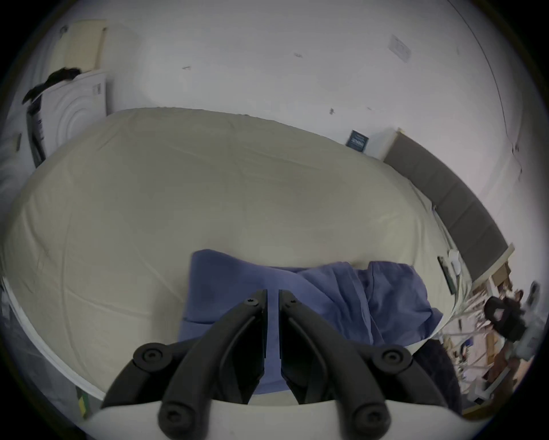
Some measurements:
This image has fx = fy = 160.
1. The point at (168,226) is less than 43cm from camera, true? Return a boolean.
True
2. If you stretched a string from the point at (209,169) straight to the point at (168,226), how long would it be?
About 17cm.
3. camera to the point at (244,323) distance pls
About 7cm.
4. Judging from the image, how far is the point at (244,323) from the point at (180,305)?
About 13cm.
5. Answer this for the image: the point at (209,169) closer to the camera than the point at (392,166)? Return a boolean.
True
